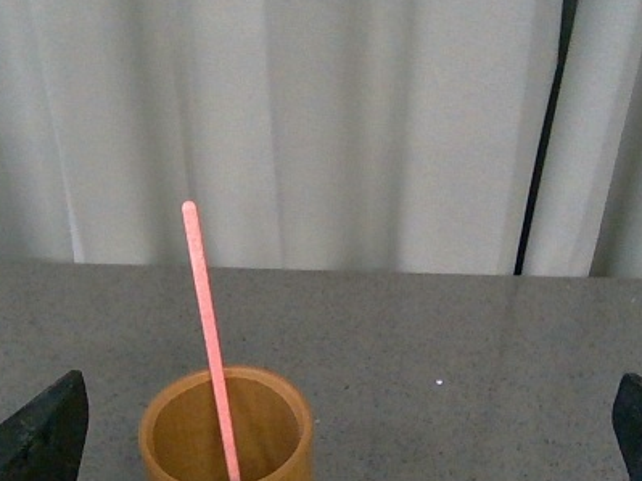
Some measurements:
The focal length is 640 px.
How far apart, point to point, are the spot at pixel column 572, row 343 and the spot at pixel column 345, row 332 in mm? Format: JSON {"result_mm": 196}
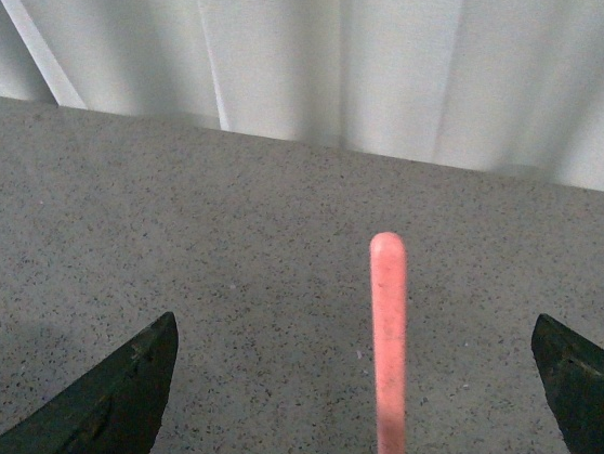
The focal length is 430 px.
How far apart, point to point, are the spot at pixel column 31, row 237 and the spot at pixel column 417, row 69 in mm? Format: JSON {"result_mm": 351}
